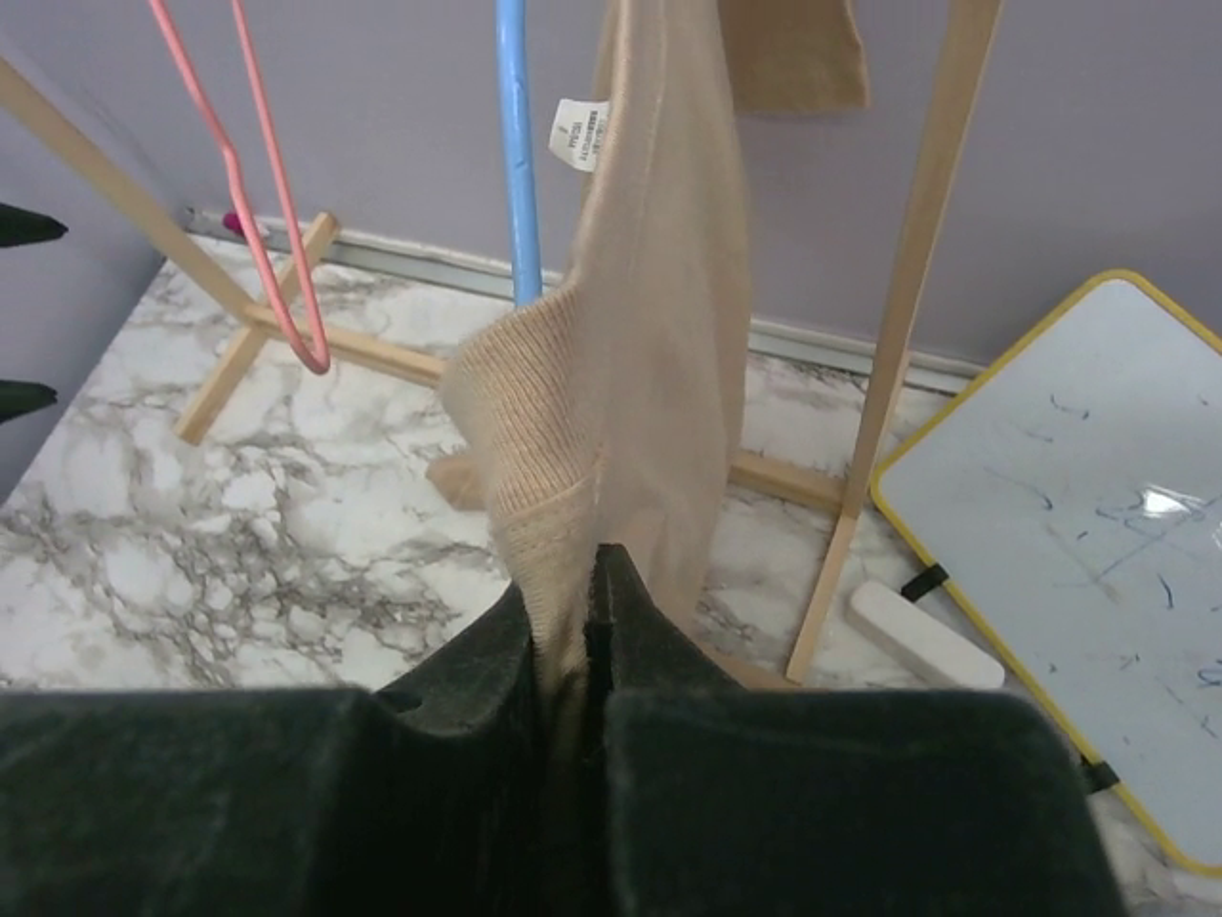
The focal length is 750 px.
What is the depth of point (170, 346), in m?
0.78
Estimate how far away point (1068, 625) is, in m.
0.46
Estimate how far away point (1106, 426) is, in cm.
45.3
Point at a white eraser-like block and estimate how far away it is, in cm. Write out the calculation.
Position in the image: (948, 660)
Edge pixels: (909, 666), (938, 622)
Size in the image = sqrt((938 - 909)^2 + (666 - 622)^2) = 53 px
Physical size ≈ 3.6 cm
Distance = focal length * physical size / size in the image = 750 * 3.6 / 53 = 50.9 cm
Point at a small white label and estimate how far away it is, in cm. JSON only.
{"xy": [579, 128], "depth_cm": 15.8}
